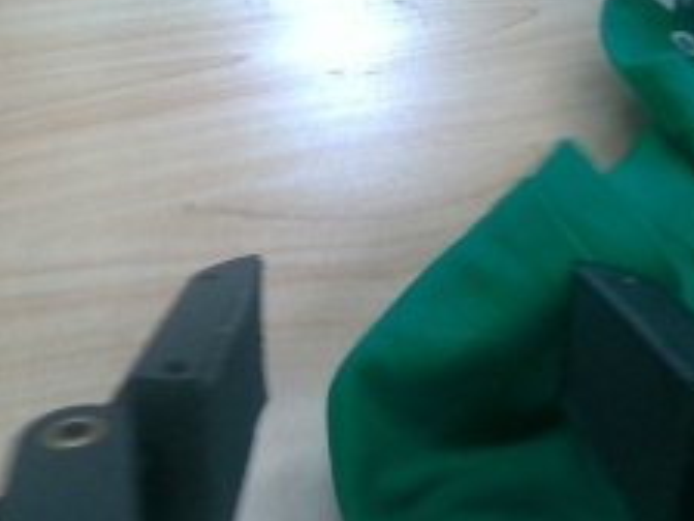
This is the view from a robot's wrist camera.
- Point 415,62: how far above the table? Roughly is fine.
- approx. 0 mm
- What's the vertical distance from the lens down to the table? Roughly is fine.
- approx. 134 mm
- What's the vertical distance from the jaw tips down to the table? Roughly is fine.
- approx. 36 mm
